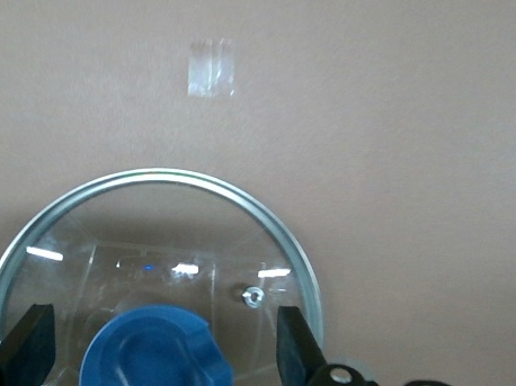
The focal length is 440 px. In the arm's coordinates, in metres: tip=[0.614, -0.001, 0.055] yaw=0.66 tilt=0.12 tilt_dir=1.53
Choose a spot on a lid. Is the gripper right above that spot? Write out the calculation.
Lid: pixel (136, 239)
Going straight down, the gripper lands at: (166, 310)
Error right in the picture ~ -0.014 m
Error up in the picture ~ 0.019 m
Picture right, in the arm's axes = (cos(yaw), sin(yaw)) = (cos(0.66), sin(0.66)) = (0.790, 0.613)
Picture up, in the arm's axes = (-sin(yaw), cos(yaw)) = (-0.613, 0.790)
Move = error right * picture right + error up * picture up = -0.014 * (0.790, 0.613) + 0.019 * (-0.613, 0.790) = (-0.023, 0.006) m
Target = tip + move = (0.614, -0.001) + (-0.023, 0.006) = (0.591, 0.005) m
Length of the move = sqrt((-0.023)**2 + 0.006**2) = 0.024 m
Lined up (within 0.02 m)? 0.024 >= 0.02, so no
